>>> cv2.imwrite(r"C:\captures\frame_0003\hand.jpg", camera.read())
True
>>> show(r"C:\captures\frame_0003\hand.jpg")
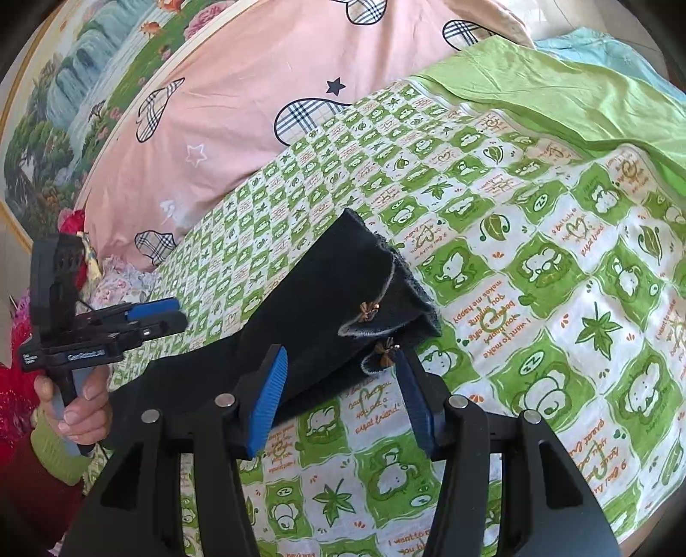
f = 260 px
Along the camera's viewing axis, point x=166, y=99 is 426 millimetres out.
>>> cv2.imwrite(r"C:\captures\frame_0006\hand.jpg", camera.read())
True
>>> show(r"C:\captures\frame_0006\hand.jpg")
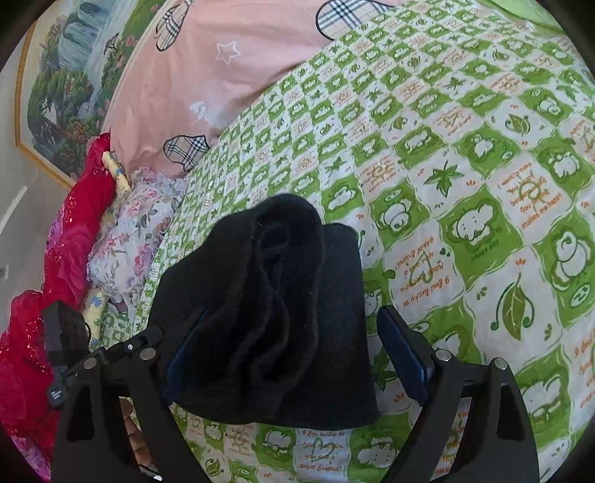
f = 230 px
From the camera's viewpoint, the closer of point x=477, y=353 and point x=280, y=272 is point x=477, y=353.
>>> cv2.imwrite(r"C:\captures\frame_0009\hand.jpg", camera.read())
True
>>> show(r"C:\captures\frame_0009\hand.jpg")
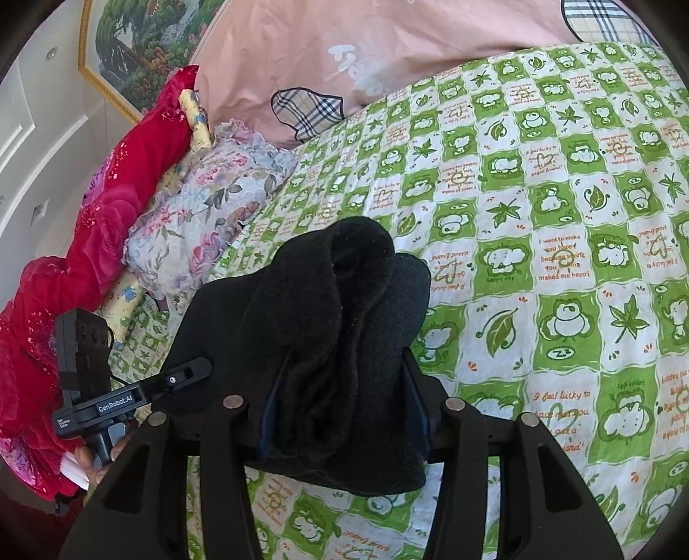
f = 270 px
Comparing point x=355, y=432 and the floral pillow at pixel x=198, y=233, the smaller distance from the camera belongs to point x=355, y=432.
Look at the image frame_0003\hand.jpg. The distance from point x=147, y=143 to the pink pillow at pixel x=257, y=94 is 310 millimetres.
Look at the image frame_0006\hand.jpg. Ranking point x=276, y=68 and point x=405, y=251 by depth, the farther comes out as point x=276, y=68.
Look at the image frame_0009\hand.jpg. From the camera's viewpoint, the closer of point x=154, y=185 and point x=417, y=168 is point x=417, y=168.
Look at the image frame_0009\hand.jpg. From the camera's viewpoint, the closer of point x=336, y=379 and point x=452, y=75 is point x=336, y=379.
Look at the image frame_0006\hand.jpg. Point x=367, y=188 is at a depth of 174 millimetres.
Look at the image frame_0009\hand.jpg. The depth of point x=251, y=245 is 410 millimetres.
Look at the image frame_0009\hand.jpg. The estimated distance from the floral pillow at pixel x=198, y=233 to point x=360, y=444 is 510 millimetres.
